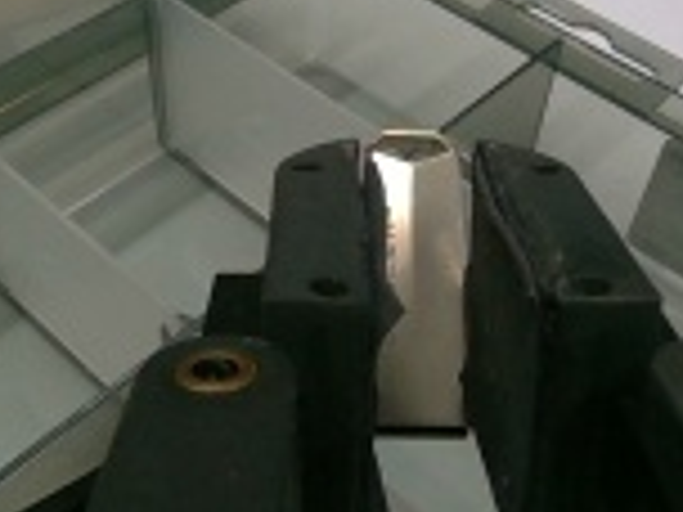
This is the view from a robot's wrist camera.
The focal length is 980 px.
How far is the surface at (307,141) from where the picture was taken in inches? Format: JSON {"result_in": 6.9}
distance from camera to the dividers located at (15,276) in inches? Format: JSON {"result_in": 7.0}
Quick one: depth of the surface at (361,424) in inches? Format: JSON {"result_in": 3.2}
